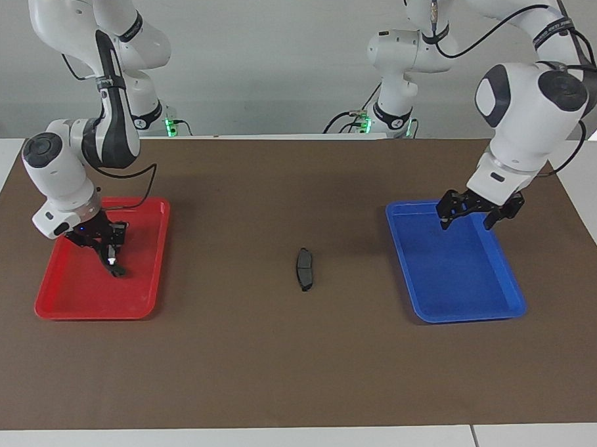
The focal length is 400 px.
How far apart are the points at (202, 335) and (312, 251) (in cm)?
33.3
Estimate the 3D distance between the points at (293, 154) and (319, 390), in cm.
66.3
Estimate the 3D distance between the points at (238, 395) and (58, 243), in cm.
57.2
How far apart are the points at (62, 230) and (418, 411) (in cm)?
79.2
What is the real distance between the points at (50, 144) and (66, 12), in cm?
24.4
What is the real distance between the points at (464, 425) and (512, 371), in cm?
16.8
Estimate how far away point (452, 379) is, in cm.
84.2
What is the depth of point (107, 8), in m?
0.97
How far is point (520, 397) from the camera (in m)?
0.82
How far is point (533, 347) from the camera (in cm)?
88.5
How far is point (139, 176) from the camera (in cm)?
114.1
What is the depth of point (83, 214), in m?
0.80
